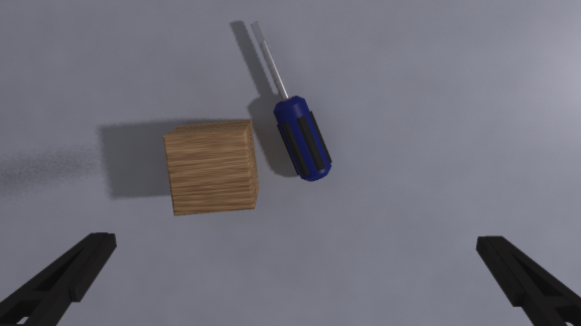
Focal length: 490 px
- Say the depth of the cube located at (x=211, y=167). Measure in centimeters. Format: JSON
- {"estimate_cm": 22.4}
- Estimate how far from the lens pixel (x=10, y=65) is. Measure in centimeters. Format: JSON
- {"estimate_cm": 25.1}
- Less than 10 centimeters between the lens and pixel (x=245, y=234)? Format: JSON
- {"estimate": false}
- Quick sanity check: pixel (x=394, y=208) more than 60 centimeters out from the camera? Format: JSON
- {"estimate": false}
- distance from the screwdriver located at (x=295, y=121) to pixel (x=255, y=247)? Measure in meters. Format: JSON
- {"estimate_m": 0.079}
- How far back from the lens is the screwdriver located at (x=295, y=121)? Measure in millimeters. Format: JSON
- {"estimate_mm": 240}
